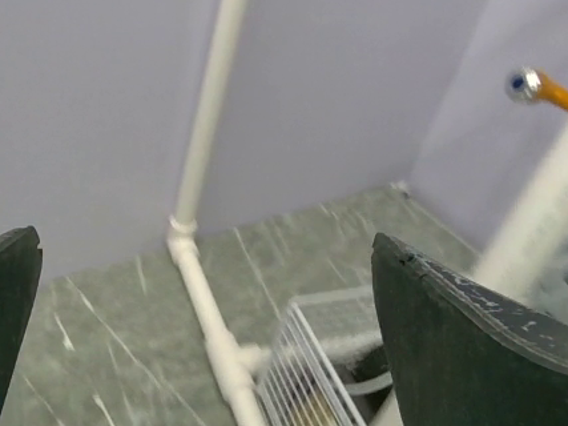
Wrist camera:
Which is nearer to the camera, would you say: the spot at pixel column 154, row 292 or the spot at pixel column 377, row 224?
spot at pixel column 154, row 292

Given the spot at pixel column 101, row 296 and the spot at pixel column 520, row 280, return the one farther from the camera.
spot at pixel column 101, row 296

what is distance between the spot at pixel column 522, row 234 and the spot at pixel column 520, row 280
Measure in millimeters. No need to be exact. Just the number.
23

Depth reading at the spot at pixel column 458, row 336? Measure in millimeters. No need to be exact. Just the number.
98

